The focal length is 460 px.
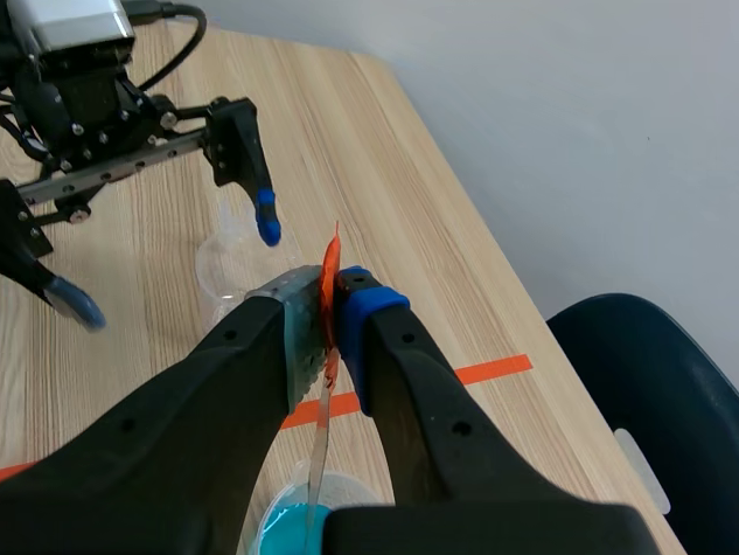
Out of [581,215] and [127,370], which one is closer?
[127,370]

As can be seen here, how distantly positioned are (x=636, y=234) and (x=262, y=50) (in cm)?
86.3

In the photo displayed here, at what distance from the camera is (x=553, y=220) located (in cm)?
103.9

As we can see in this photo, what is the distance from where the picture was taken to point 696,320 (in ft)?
3.748

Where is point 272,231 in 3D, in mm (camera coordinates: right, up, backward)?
(-57, 27, -272)

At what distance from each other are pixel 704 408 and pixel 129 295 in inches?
26.03

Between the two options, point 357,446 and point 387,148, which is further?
point 387,148

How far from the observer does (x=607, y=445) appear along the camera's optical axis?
52.3 cm

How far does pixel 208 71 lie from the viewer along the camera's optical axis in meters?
0.675

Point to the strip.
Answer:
(320, 446)

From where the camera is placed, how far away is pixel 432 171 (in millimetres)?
723

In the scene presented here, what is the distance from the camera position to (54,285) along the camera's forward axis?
0.722ft

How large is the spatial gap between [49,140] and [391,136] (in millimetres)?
552

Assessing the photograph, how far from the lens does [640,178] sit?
90.9cm

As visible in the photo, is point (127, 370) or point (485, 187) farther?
point (485, 187)

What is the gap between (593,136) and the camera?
0.876 m

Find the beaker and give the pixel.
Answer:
[302,514]

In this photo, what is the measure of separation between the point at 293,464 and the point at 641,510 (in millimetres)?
384

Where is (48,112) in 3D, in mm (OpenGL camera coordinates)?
(-176, 90, -249)
